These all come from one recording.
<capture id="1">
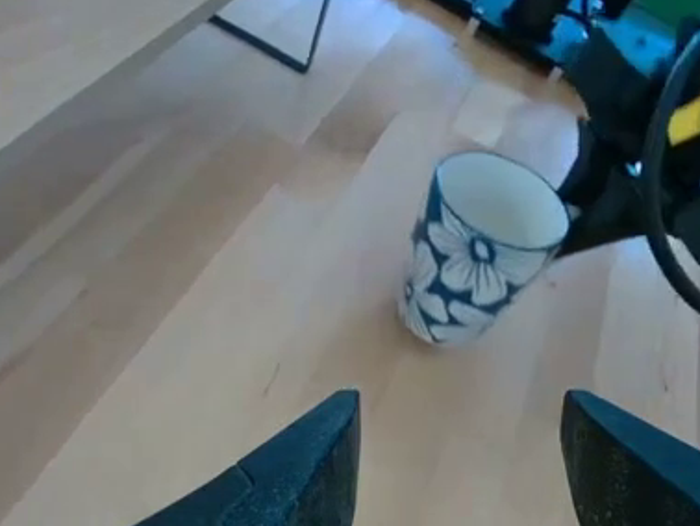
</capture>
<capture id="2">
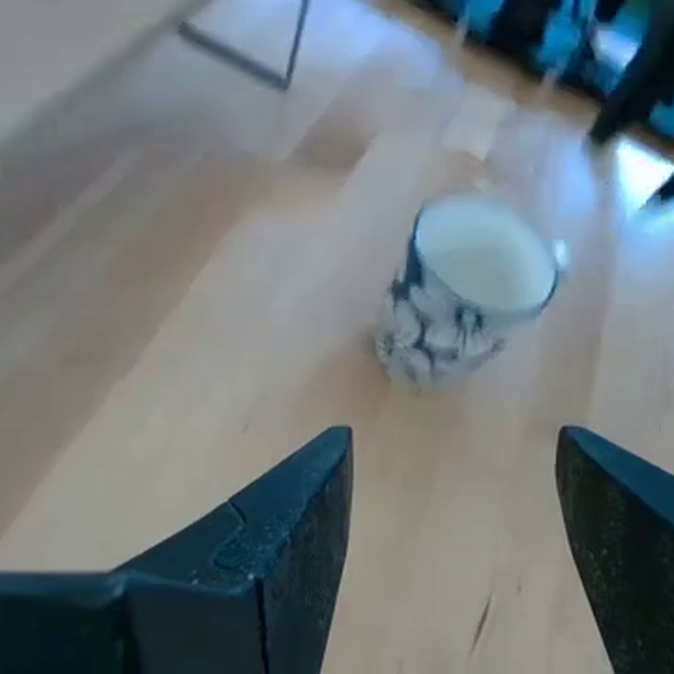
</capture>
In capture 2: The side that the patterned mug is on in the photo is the right.
